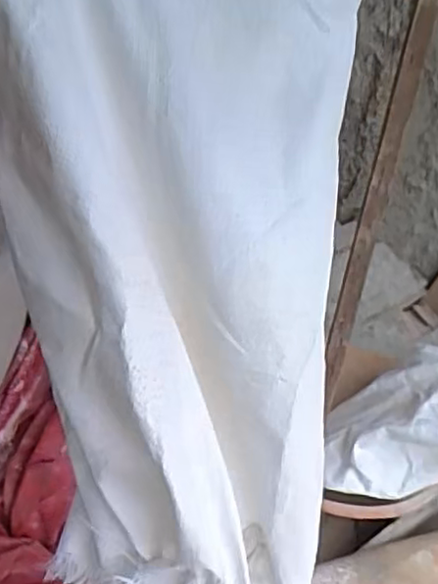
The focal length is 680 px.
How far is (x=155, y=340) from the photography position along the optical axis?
507mm

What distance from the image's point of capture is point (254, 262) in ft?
1.732

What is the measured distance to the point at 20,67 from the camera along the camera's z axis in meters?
0.503

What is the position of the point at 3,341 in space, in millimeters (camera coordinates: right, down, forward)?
(-425, 99, 1315)

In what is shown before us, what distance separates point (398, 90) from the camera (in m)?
0.858

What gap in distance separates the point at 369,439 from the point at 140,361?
0.734m

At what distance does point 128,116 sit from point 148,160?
3.9cm

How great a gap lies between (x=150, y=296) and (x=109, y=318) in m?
0.035

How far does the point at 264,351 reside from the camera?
52.5 centimetres

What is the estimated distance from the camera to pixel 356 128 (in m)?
1.489

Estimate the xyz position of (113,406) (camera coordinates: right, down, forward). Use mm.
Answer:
(-83, 90, 525)

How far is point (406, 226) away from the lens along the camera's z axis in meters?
1.577

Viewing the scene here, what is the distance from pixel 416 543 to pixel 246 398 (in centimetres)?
78.3

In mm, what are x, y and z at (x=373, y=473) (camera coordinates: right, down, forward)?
(254, 304, 1136)

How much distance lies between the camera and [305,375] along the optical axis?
1.730ft

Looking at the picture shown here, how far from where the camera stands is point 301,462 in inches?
21.24

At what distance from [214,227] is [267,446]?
6.89 inches

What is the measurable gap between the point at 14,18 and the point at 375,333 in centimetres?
125.5
